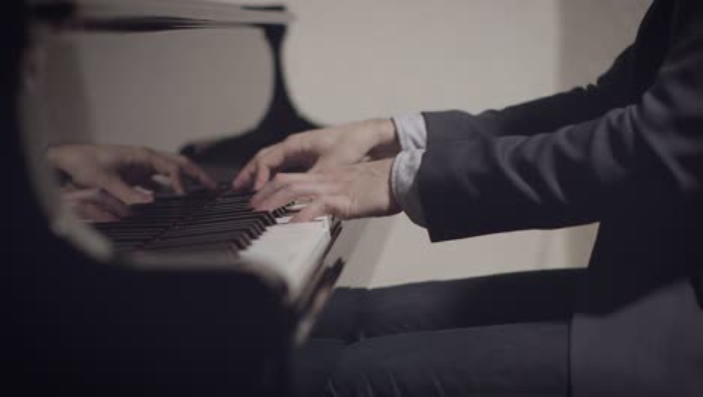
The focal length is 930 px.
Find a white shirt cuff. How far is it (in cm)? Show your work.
Location: (407, 184)
Opposite edges: (404, 151), (413, 221)
Apparent span = √((413 − 404)² + (221 − 151)²) = 71 px
True span ≈ 8.0 cm
Depth = focal length × true span / apparent span = 930 × 8.0 / 71 = 104.8 cm
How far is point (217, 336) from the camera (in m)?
0.773
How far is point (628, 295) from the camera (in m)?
0.979
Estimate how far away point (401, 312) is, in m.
1.241
